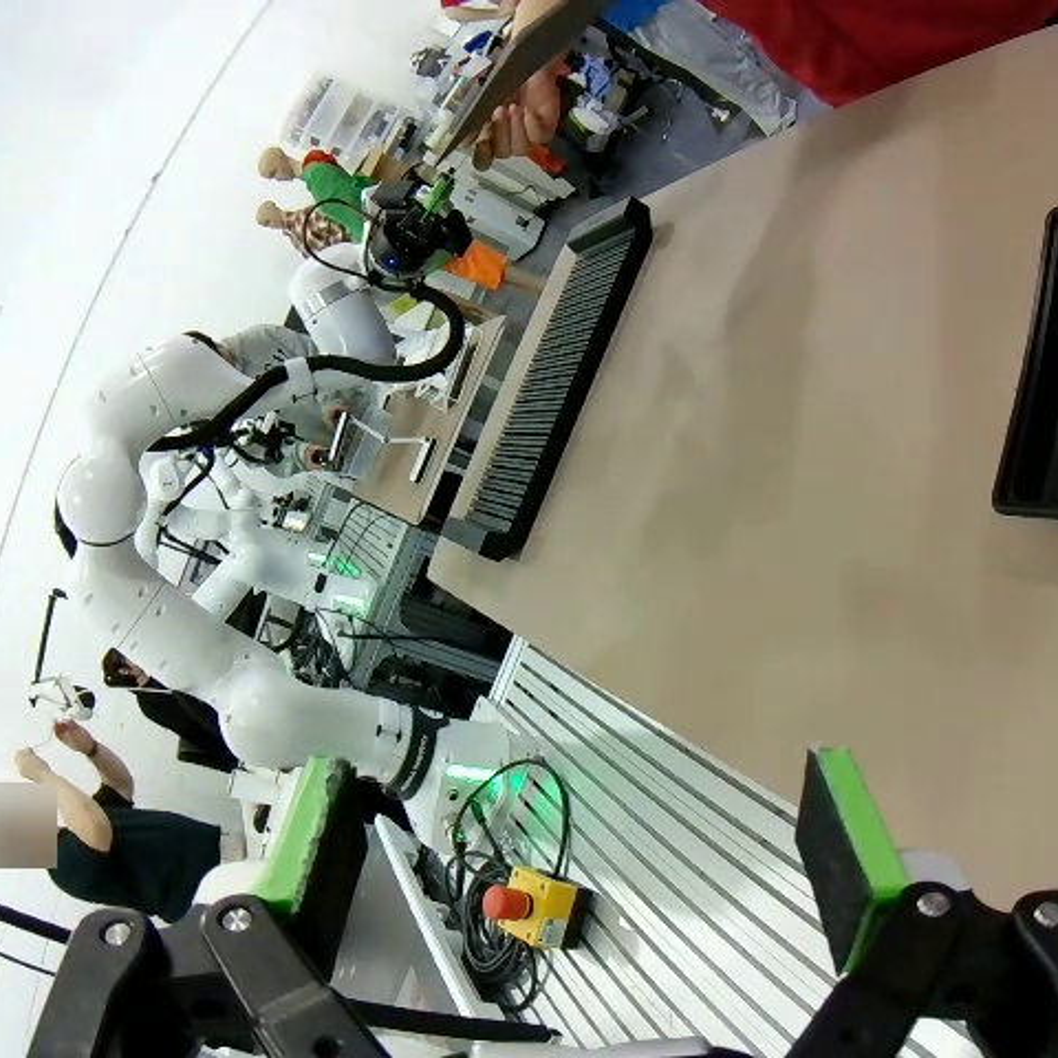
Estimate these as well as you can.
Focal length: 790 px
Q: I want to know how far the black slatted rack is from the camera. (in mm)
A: 984
